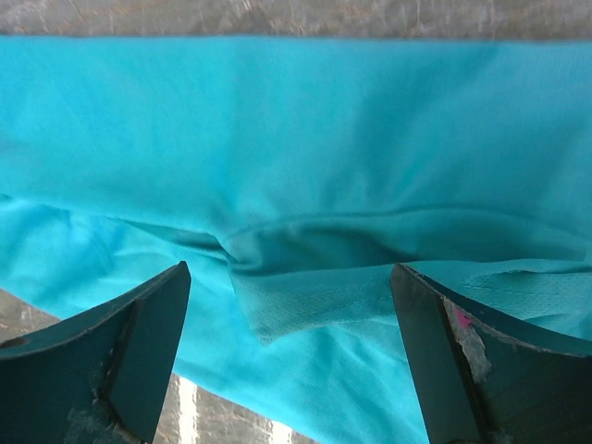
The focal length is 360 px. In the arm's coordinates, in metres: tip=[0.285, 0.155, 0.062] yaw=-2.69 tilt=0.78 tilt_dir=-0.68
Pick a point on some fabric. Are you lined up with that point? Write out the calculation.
Fabric: at (290, 166)
Going straight down, the gripper lands at: (309, 259)
Gap right in the image ≈ -0.010 m
Gap up in the image ≈ 0.043 m
Image right, in the arm's axes = (cos(yaw), sin(yaw)) = (cos(-2.69), sin(-2.69)) = (-0.900, -0.436)
Image up, in the arm's axes = (-sin(yaw), cos(yaw)) = (0.436, -0.900)
Move = gap right × image right + gap up × image up = -0.010 × (-0.900, -0.436) + 0.043 × (0.436, -0.900) = (0.028, -0.034) m
Target = tip + move = (0.285, 0.155) + (0.028, -0.034) = (0.313, 0.121) m
Length of the move = √(0.028² + (-0.034)²) = 0.044 m
Lined up (within 0.02 m)? 0.044 ≥ 0.02, so no
